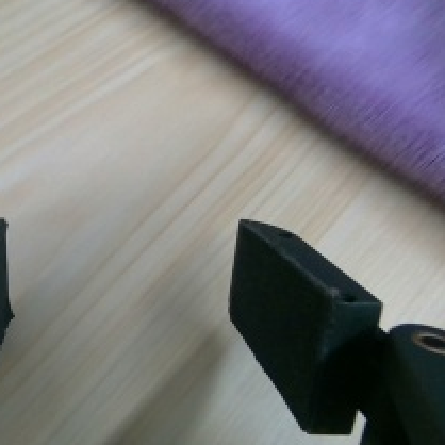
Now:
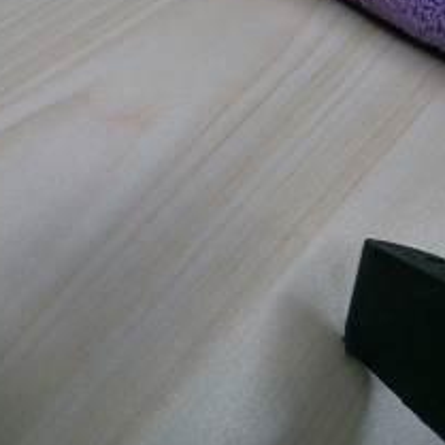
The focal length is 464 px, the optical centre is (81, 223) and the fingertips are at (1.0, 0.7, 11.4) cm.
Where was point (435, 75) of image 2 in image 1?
[358, 174]
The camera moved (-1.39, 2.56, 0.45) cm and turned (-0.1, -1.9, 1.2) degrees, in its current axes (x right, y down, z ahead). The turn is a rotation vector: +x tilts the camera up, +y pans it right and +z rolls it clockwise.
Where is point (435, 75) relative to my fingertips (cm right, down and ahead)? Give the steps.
Match in image 1: (358, 174)
Lens distortion: small
With the camera's turn undone = (358, 174) rotated by (0.1, 1.9, -1.2) degrees = (378, 166)
Shift in y = 166 - 75 = 91 px
Pixels from centre = 166 - 223 = -57 px
Depth = (focal length * move down - pixels from centre * move ahead) / shift = (464 * 2.56 - (-57) * 0.45) / 91 = (1187.84 - (-25.65)) / 91 = 1213.49 / 91 = 13.3 cm
Right of the camera ≈ 10.3 cm
Down from the camera ≈ -4.3 cm
Offset = (right, down, depth) - fingertips = (10.3, -4.3, 13.3) - (1.0, 0.7, 11.4) = (9.3, -5.0, 1.9) cm
Between the fingers? no
